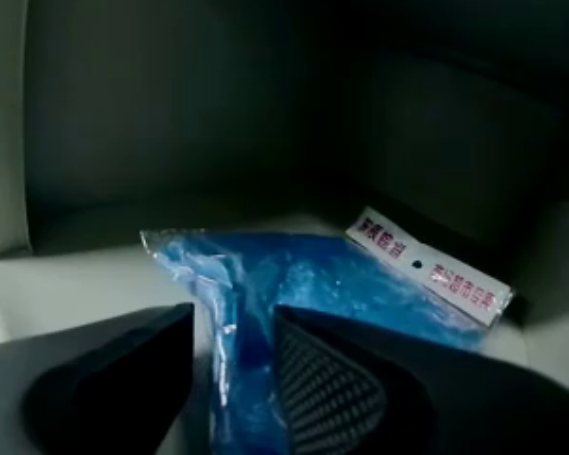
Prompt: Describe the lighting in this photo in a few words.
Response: Dim, with a dark background

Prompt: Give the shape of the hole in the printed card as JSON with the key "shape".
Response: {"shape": "round"}

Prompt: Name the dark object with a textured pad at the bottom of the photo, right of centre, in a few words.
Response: A gripper finger

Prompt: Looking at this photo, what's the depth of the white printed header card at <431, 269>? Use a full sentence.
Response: The white printed header card at <431, 269> has a depth from the camera of 19.9 cm.

